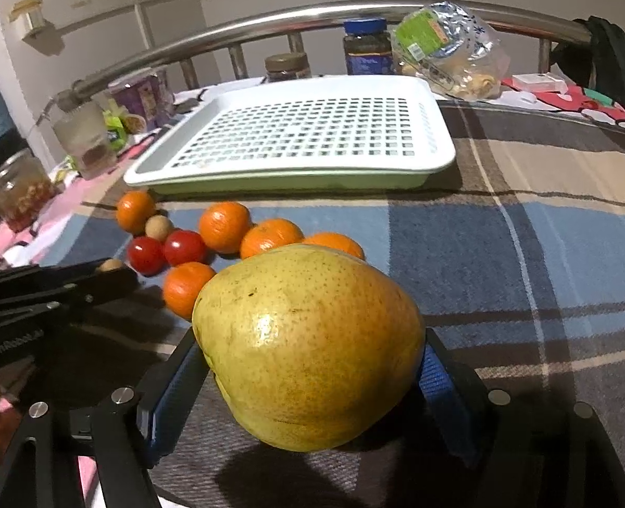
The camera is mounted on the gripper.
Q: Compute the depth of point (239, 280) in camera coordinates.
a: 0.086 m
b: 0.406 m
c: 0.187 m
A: a: 0.086 m
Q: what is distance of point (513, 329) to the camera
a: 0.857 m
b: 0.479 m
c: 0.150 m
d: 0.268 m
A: c: 0.150 m
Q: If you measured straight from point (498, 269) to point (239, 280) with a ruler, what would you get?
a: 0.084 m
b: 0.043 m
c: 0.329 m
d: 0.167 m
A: d: 0.167 m
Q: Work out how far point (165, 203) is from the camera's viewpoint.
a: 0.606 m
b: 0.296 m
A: b: 0.296 m
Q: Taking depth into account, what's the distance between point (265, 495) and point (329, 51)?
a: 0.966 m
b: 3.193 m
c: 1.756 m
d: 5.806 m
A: c: 1.756 m
